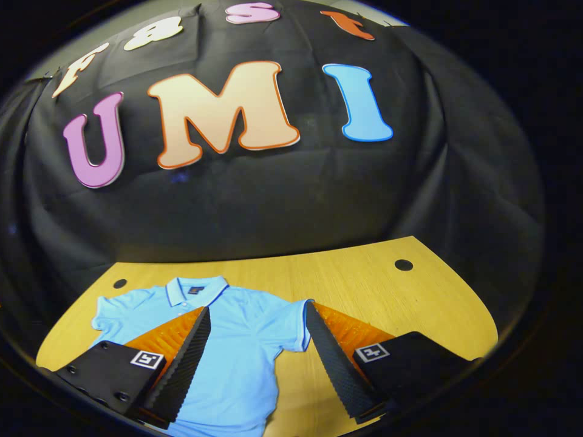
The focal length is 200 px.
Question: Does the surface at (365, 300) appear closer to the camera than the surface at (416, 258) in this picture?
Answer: Yes

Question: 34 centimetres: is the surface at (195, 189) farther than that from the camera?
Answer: Yes

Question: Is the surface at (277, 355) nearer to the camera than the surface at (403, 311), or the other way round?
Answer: The surface at (277, 355)

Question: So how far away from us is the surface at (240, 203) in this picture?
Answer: 48.1 centimetres

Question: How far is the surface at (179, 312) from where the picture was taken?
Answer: 33.8 centimetres

